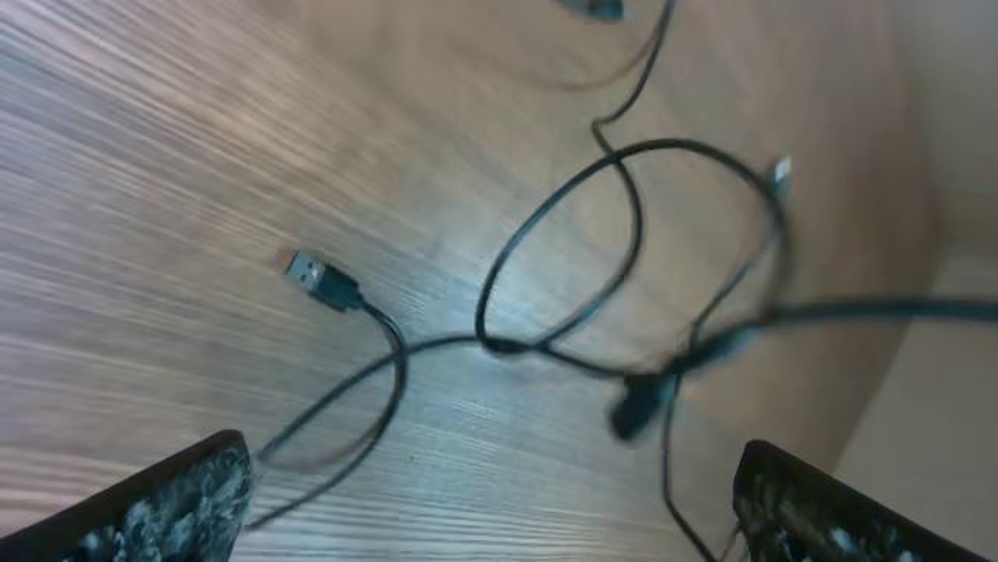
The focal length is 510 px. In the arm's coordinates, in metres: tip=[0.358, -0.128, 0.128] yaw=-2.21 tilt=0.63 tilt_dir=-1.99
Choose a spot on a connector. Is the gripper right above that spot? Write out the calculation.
Connector: pixel (320, 280)
Going straight down, the gripper lands at: (293, 272)
Offset right in the picture ≈ 0.010 m
Offset up in the picture ≈ -0.005 m
Picture right, in the arm's axes = (cos(yaw), sin(yaw)) = (cos(-2.21), sin(-2.21)) = (-0.597, -0.803)
Picture up, in the arm's axes = (-sin(yaw), cos(yaw)) = (0.803, -0.597)
Move = offset right · picture right + offset up · picture up = 0.010 · (-0.597, -0.803) + (-0.005) · (0.803, -0.597) = (-0.010, -0.005) m
Target = tip + move = (0.358, -0.128) + (-0.010, -0.005) = (0.348, -0.133) m
Length of the move = √((-0.010)² + (-0.005)²) = 0.011 m
Lined up (within 0.02 m)? 0.011 < 0.02, so yes
